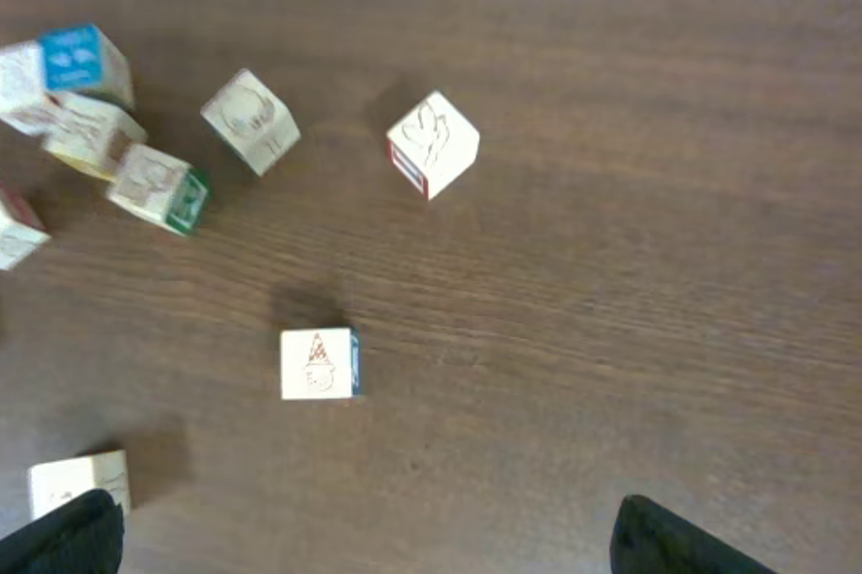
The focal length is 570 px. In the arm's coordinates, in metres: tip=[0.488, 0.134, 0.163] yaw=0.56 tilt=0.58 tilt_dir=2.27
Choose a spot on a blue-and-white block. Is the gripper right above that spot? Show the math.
Blue-and-white block: pixel (85, 62)
Where the gripper would land: (397, 442)
Gap right in the picture ≈ -0.151 m
Gap up in the picture ≈ 0.181 m
Picture right, in the arm's axes = (cos(yaw), sin(yaw)) = (cos(0.56), sin(0.56)) = (0.847, 0.531)
Picture up, in the arm's axes = (-sin(yaw), cos(yaw)) = (-0.531, 0.847)
Move = gap right · picture right + gap up · picture up = -0.151 · (0.847, 0.531) + 0.181 · (-0.531, 0.847) = (-0.224, 0.073) m
Target = tip + move = (0.488, 0.134) + (-0.224, 0.073) = (0.264, 0.207) m
Distance to move = √((-0.224)² + 0.073²) = 0.236 m
Lined up (within 0.02 m)? 0.236 ≥ 0.02, so no
